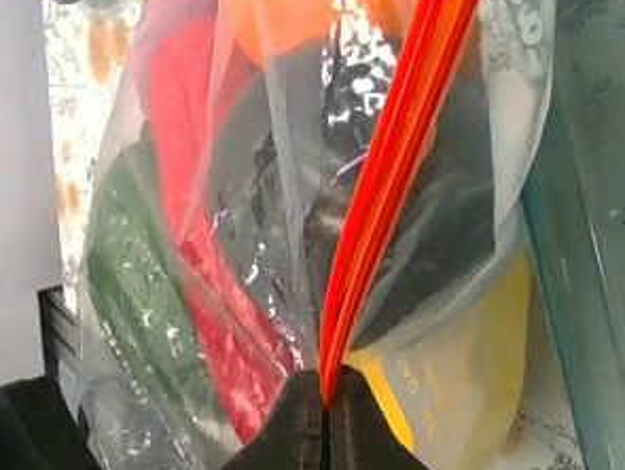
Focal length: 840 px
The point at x=609, y=172 has a depth from the camera of 9.9 inches.
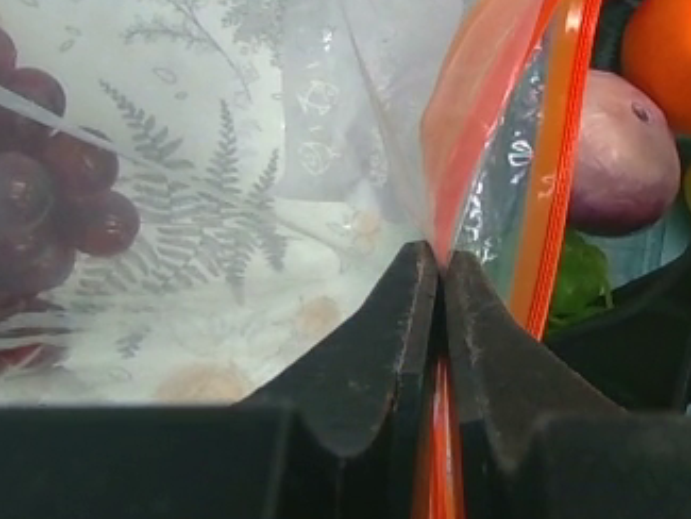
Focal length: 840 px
The point at x=207, y=377 has a depth from the camera of 13.0 inches.
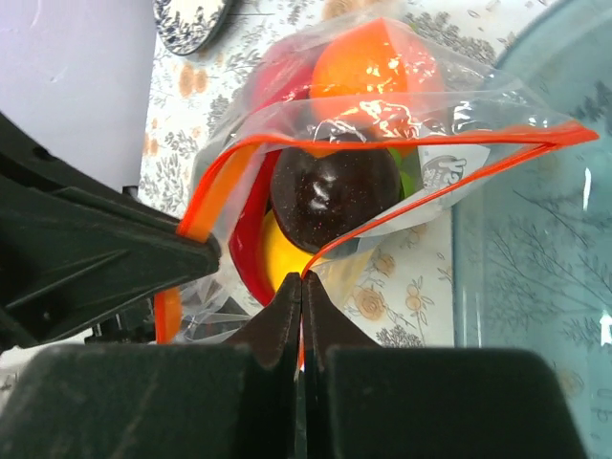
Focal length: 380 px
The point at x=19, y=22 has a depth from the camera of 19.7 inches.
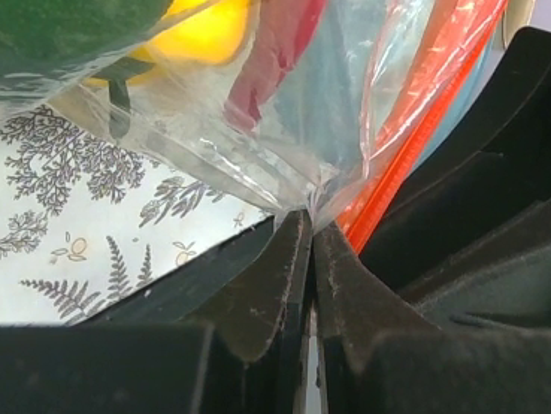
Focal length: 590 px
The point at x=309, y=208 has a depth from the camera of 5.5 inches.
